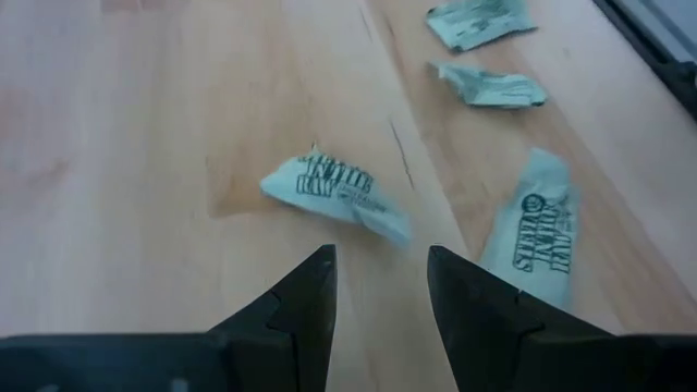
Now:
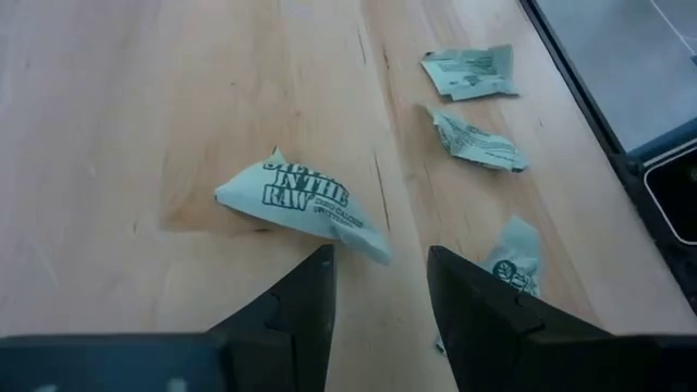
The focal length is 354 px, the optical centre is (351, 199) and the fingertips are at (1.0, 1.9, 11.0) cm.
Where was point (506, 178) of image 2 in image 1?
[528, 113]
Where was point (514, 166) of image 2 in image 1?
[533, 100]
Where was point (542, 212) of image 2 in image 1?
[572, 138]
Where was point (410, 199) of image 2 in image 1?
[429, 154]
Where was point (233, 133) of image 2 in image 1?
[259, 129]
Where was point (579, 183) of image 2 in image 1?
[616, 102]
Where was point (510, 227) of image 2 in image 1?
[534, 160]
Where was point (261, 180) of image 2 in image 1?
[296, 171]
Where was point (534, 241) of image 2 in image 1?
[562, 168]
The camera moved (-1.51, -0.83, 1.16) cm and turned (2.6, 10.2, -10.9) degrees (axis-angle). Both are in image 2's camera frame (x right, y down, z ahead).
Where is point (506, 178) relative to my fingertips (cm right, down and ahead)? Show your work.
Match in image 1: (528, 113)
Lens distortion: small
Without the rotation = (528, 113) rotated by (-2.6, -10.2, 10.9) degrees = (465, 162)
Disparity in x = 465 - 506 = -41 px
Pixels from centre = 465 - 351 = 114 px
Depth = (focal length * move right - pixels from centre * move ahead) / disparity = (354 * (-1.51) - 114 * 1.16) / (-41) = (-534.54 - 132.24) / (-41) = -666.78 / (-41) = 16.3 cm
Right of the camera = (x - centre x) * depth / focal length = (506 - 351) * 16.3 / 354 = 7.1 cm
Down from the camera = (y - centre y) * depth / focal length = (178 - 199) * 16.3 / 354 = -1.0 cm
From the fingertips = (right, down, depth) - fingertips = (7.1, -1.0, 16.3) - (1.0, 1.9, 11.0) = (6.1, -2.9, 5.3) cm
Between the fingers? no
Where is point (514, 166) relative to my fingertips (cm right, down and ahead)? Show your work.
Match in image 1: (533, 100)
Lens distortion: small
Without the rotation = (533, 100) rotated by (-2.6, -10.2, 10.9) degrees = (471, 151)
Disparity in x = 471 - 514 = -43 px
Pixels from centre = 471 - 351 = 120 px
Depth = (focal length * move right - pixels from centre * move ahead) / disparity = (354 * (-1.51) - 120 * 1.16) / (-43) = (-534.54 - 139.2) / (-43) = -673.74 / (-43) = 15.7 cm
Right of the camera = (x - centre x) * depth / focal length = (514 - 351) * 15.7 / 354 = 7.2 cm
Down from the camera = (y - centre y) * depth / focal length = (166 - 199) * 15.7 / 354 = -1.5 cm
From the fingertips = (right, down, depth) - fingertips = (7.2, -1.5, 15.7) - (1.0, 1.9, 11.0) = (6.2, -3.4, 4.7) cm
Between the fingers? no
